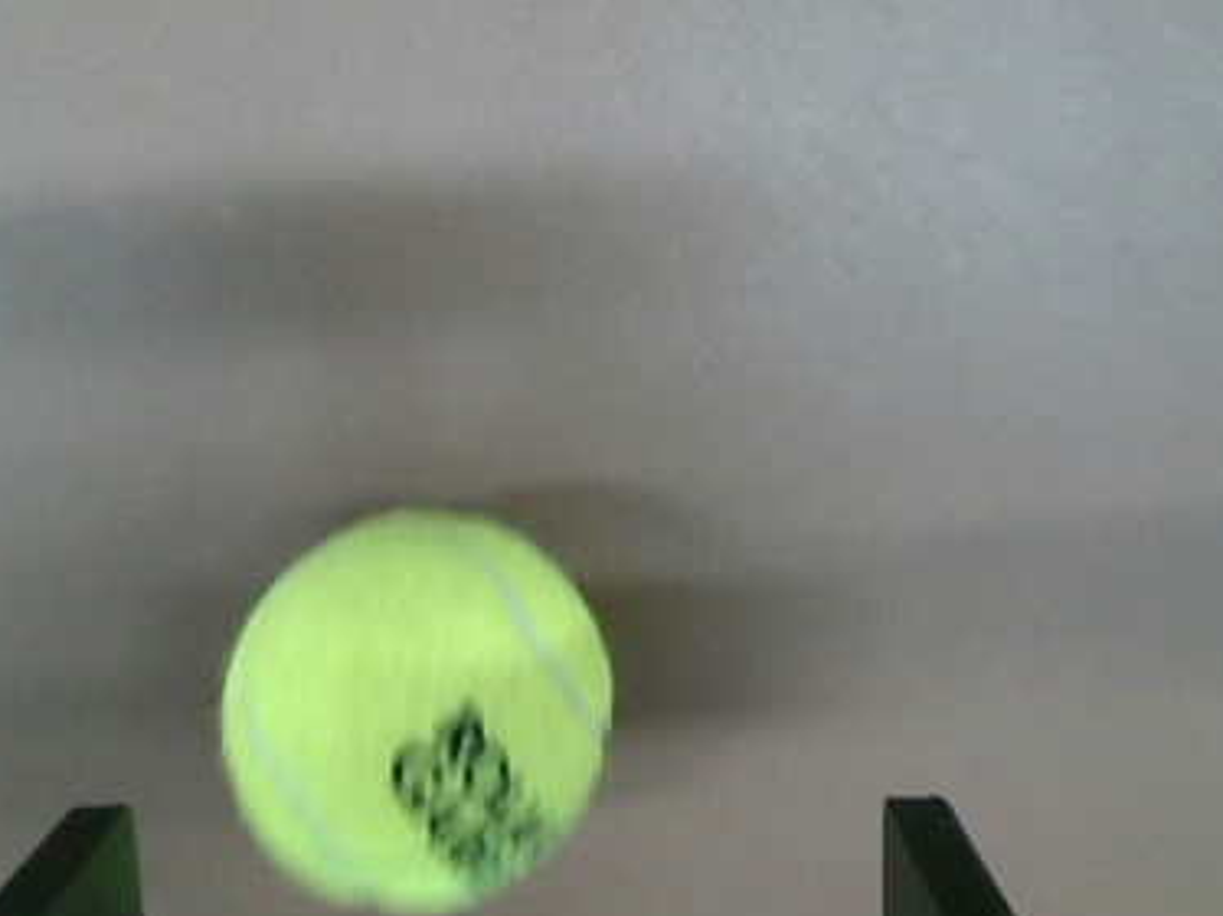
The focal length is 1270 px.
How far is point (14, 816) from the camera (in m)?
0.277
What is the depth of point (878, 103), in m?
0.247
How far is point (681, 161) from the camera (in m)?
0.250
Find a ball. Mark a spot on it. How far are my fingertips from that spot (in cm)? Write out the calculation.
Where the fingertips would meet: at (513, 829), depth ≈ 16.4 cm
Ball: at (416, 708), depth ≈ 21.0 cm
Ahead = object depth - fingertip depth = 21.0 - 16.4 = 4.6 cm
Right of the fingertips ≈ -1.9 cm
Down from the fingertips ≈ -0.3 cm
Straight-line distance = √(ahead² + right² + down²) = √(4.6² + (-1.9)² + (-0.3)²) = 5.0 cm
